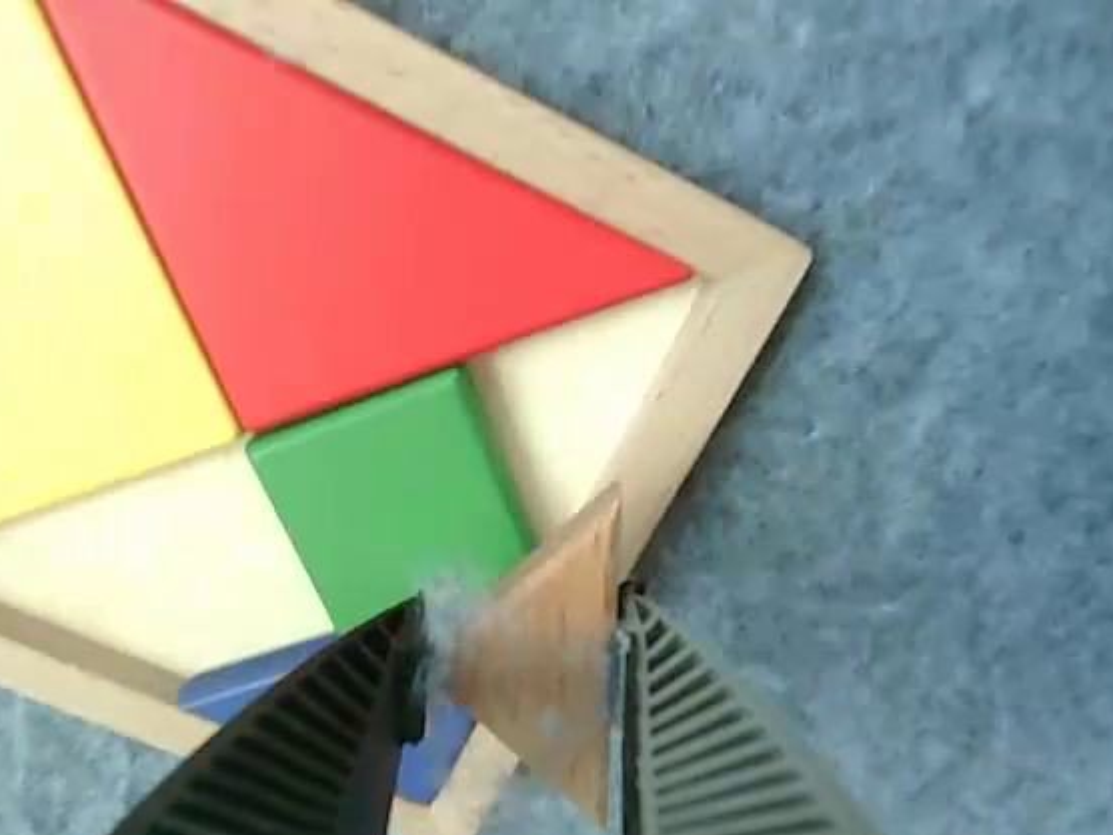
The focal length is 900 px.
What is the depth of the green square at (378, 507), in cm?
14.3
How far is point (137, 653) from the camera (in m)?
0.162
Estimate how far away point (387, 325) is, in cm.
12.8
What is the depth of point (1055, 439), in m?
0.139
